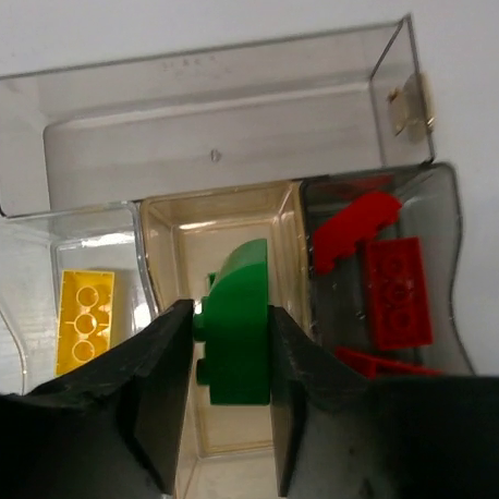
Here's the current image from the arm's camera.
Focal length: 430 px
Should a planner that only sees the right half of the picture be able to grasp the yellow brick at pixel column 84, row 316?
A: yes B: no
B

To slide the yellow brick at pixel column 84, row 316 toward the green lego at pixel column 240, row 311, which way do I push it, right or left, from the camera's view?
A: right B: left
A

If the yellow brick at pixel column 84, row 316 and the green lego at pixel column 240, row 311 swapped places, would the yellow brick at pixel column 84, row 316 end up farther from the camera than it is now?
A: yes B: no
B

